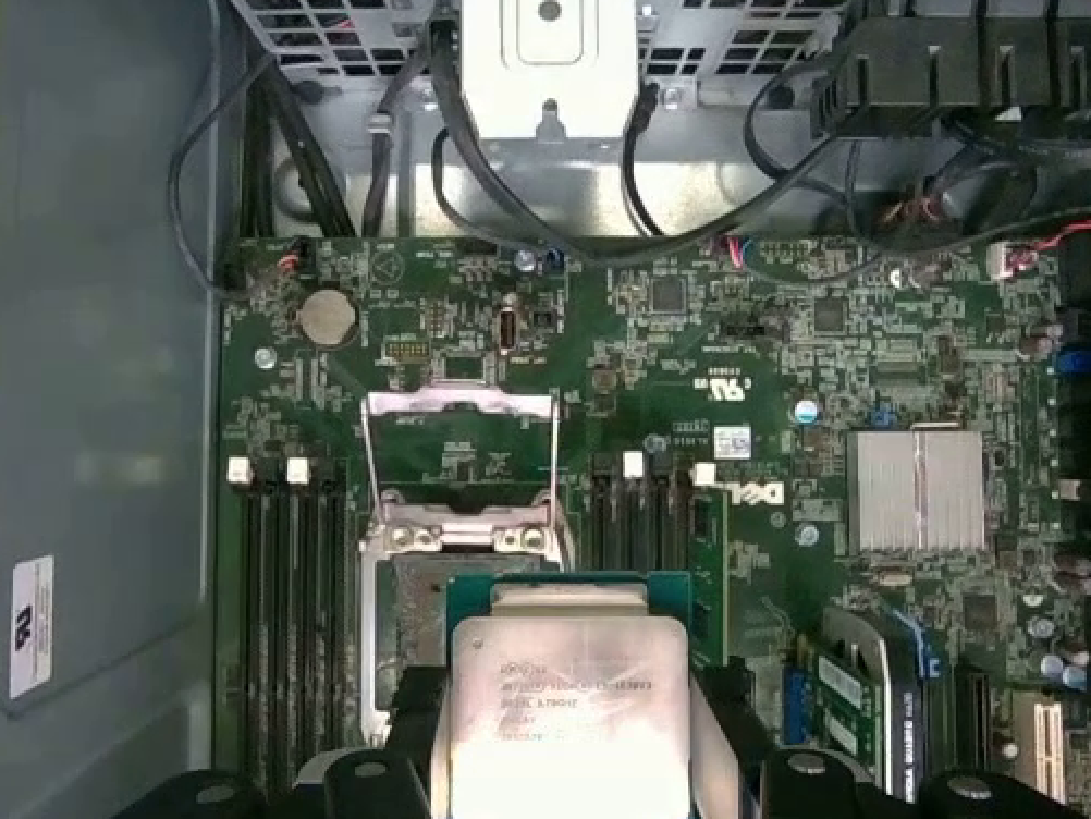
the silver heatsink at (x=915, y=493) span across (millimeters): 47
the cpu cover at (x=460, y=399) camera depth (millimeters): 311
